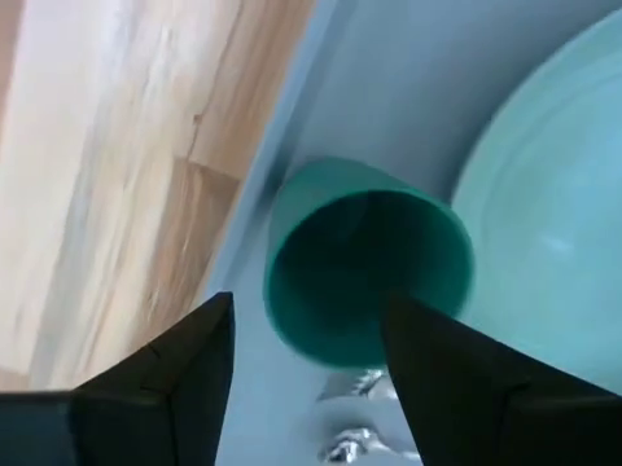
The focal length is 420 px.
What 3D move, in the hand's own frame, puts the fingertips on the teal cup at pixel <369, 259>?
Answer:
Right 4.6 centimeters / down 3.5 centimeters / forward 11.7 centimeters.
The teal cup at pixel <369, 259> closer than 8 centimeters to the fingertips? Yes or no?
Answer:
No.
